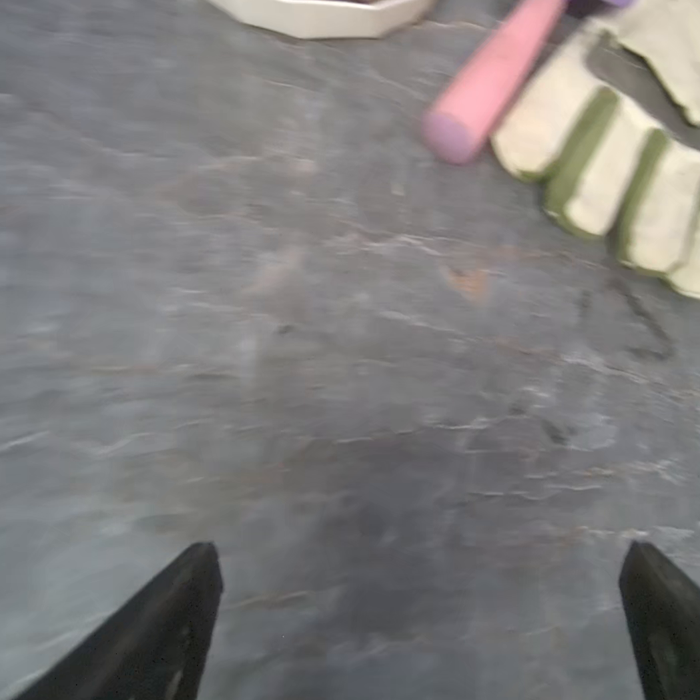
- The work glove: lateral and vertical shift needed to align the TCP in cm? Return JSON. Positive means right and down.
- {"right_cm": 12.0, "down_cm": -6.7}
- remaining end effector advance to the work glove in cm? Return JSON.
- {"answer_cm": 19.1}
